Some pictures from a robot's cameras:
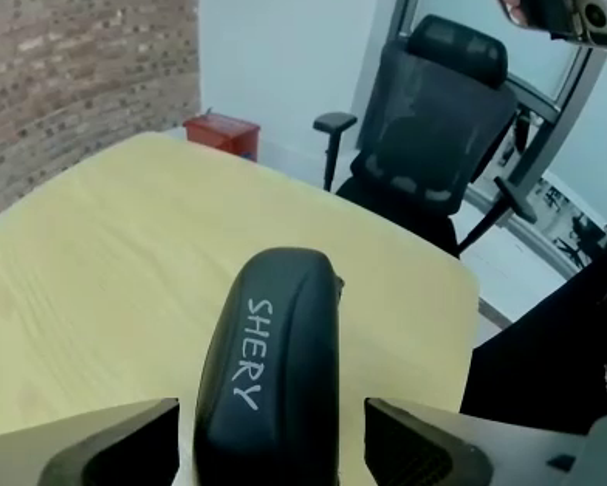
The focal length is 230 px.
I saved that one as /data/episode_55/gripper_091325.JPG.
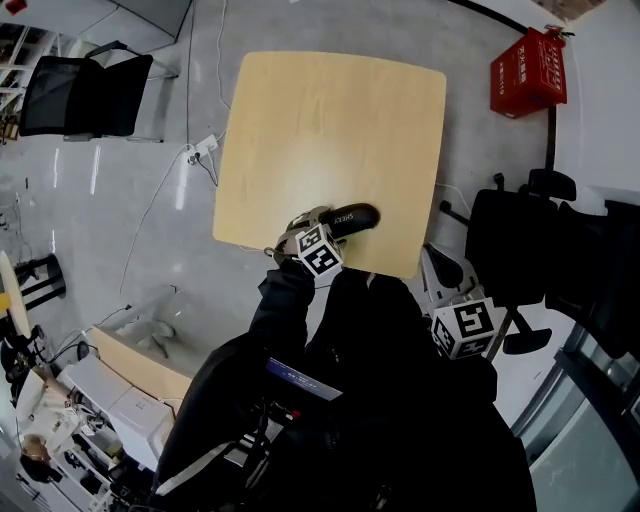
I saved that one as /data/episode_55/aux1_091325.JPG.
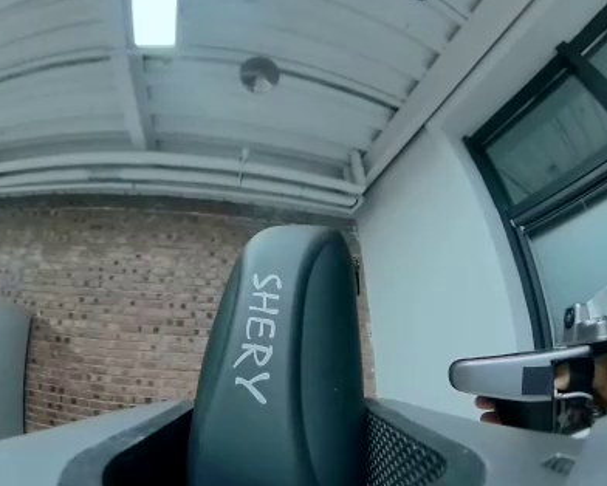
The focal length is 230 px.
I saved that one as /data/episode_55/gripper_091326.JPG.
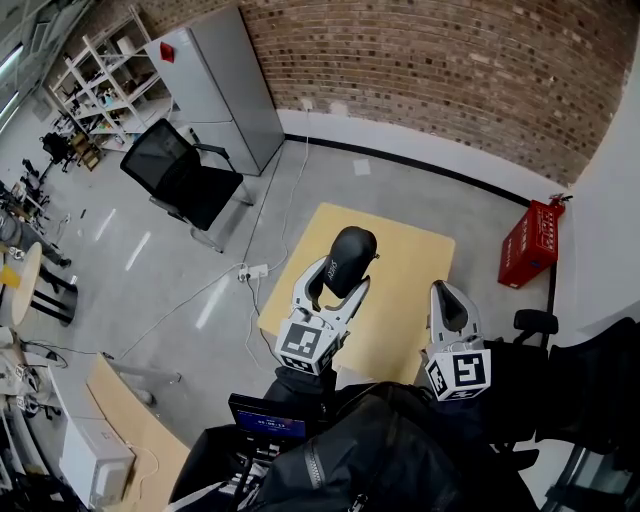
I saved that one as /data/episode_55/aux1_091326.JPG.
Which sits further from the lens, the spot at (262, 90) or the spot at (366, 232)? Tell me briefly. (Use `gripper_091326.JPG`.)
Probably the spot at (366, 232).

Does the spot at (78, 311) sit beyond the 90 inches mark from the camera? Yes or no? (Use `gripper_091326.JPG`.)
No.

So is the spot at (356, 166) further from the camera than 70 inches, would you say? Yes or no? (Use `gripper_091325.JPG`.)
No.

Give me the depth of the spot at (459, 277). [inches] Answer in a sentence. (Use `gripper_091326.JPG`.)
I'd estimate 47.9 inches.

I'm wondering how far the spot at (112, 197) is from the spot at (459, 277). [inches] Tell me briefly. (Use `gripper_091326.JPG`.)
About 99.7 inches, straight-line.

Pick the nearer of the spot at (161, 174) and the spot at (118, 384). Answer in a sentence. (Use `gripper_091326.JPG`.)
The spot at (118, 384) is in front.

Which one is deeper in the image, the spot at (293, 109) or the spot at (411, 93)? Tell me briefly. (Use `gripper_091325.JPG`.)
The spot at (293, 109), by depth.

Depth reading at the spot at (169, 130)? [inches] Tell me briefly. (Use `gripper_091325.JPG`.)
Looks like 57.5 inches.

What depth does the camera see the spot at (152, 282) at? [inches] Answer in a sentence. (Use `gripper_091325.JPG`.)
I'd say 6.8 inches.

